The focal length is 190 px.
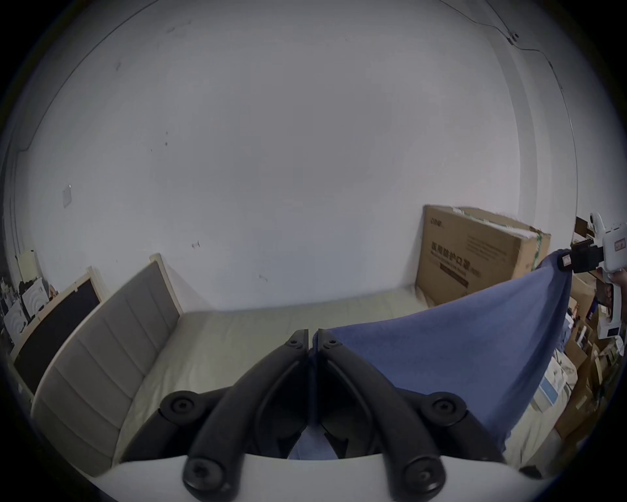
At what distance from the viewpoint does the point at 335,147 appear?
76.8 centimetres

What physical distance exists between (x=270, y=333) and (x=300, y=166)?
0.78m

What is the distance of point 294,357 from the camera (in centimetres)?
7.9

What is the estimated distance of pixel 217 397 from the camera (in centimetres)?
5.1

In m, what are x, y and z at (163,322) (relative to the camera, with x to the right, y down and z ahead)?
(-0.798, 0.376, 0.724)

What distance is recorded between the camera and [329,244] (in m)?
0.93

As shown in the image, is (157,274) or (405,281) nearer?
(157,274)

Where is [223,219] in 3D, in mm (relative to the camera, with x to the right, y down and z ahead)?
(-434, -154, 816)

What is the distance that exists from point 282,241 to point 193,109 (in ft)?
2.70

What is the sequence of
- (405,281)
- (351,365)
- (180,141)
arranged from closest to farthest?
(351,365), (180,141), (405,281)

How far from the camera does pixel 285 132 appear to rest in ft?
2.35

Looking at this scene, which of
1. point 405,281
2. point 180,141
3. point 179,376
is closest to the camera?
point 179,376

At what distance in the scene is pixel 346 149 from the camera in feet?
2.55

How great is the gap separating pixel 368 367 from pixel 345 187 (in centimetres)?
86.2

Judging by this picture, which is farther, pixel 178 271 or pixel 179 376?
pixel 178 271

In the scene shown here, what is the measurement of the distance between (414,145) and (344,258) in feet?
2.43

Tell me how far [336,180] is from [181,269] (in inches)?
37.58

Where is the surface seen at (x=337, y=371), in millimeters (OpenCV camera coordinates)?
(10, 52, 69)

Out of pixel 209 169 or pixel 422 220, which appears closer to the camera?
pixel 209 169

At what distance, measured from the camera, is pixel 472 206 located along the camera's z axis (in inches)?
37.99

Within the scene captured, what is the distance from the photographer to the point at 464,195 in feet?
3.06

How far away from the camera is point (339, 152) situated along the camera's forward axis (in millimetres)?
779

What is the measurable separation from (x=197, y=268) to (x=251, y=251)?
0.34 m
